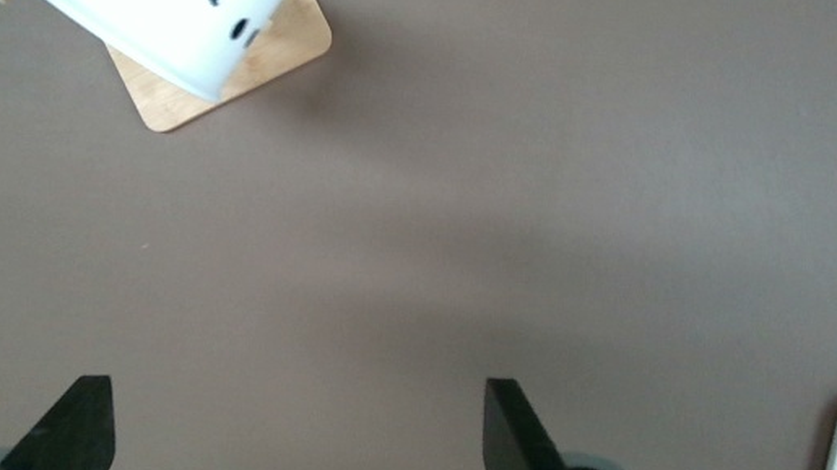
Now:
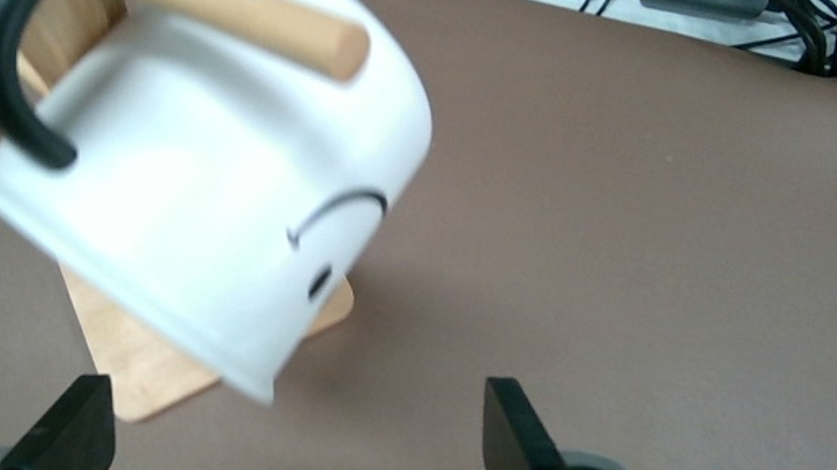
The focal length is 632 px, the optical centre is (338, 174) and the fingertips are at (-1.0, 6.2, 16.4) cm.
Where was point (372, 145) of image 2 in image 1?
out of view
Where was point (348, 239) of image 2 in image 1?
[260, 0]
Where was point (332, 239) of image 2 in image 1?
[246, 0]
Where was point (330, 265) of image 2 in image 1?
[246, 18]
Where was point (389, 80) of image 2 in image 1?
out of view
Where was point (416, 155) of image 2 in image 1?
out of view
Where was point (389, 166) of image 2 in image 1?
out of view
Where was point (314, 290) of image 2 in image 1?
[235, 34]
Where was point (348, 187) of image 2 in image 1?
out of view
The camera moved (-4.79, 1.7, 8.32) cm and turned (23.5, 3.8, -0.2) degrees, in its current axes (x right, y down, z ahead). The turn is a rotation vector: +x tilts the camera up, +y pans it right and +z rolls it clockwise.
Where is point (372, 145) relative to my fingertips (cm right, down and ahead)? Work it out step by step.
Same point in image 1: out of view, so can't triangulate
Depth by eye: about 15.0 cm
Right of the camera = (x - centre x) * depth / focal length = (372 - 338) * 15.0 / 632 = 0.8 cm
Down from the camera = (y - centre y) * depth / focal length = (145 - 174) * 15.0 / 632 = -0.7 cm
From the fingertips = (right, down, depth) - fingertips = (0.8, -0.7, 15.0) - (-1.0, 6.2, 16.4) = (1.8, -6.9, -1.4) cm
If I closed now, would that point be between the fingertips? no
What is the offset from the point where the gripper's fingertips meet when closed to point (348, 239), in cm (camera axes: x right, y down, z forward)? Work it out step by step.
Same point in image 1: (260, 0)
Lens distortion: small
Without the rotation = (260, 0) rotated by (-23.5, -3.8, 0.2) degrees = (219, 263)
Parallax in x = 219 - 348 = -129 px
Pixels from centre = 219 - 338 = -119 px
Depth = (focal length * move right - pixels from centre * move ahead) / parallax = (632 * (-4.79) - (-119) * 8.32) / (-129) = (-3027.28 - (-990.08)) / (-129) = -2037.2 / (-129) = 15.8 cm
Right of the camera = (x - centre x) * depth / focal length = (348 - 338) * 15.8 / 632 = 0.2 cm
Down from the camera = (y - centre y) * depth / focal length = (239 - 174) * 15.8 / 632 = 1.6 cm
From the fingertips = (right, down, depth) - fingertips = (0.2, 1.6, 15.8) - (-1.0, 6.2, 16.4) = (1.2, -4.6, -0.6) cm
If I closed now, would that point be between the fingertips? no
